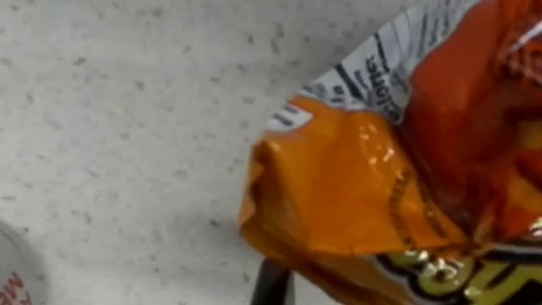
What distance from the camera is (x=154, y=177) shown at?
0.619ft

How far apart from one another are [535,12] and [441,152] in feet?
0.089

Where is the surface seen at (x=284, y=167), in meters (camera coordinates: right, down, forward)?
(0.003, 0.003, 0.117)

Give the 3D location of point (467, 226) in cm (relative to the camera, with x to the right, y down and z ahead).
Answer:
(3.4, 1.3, 11.0)

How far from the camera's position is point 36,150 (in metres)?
0.187

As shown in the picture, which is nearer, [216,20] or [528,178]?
[528,178]

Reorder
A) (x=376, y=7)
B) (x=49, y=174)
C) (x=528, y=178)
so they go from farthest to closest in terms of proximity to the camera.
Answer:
(x=49, y=174)
(x=376, y=7)
(x=528, y=178)

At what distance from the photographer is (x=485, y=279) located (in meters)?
0.113

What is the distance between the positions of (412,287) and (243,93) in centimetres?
7.7

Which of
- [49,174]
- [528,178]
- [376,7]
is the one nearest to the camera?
[528,178]

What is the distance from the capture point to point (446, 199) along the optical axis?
4.42 inches

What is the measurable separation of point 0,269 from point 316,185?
111 millimetres

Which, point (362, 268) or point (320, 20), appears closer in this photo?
point (362, 268)

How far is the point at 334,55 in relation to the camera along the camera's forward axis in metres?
0.166

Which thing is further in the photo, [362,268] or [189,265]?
[189,265]

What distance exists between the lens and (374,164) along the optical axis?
0.114 meters

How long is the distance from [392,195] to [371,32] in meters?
0.062

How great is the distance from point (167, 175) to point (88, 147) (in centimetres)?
2.2

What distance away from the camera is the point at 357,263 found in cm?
11.4

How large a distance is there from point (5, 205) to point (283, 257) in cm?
10.7

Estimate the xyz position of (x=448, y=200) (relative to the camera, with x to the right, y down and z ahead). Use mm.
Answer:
(31, 8, 112)

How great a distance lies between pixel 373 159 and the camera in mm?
114

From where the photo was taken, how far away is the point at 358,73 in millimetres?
122
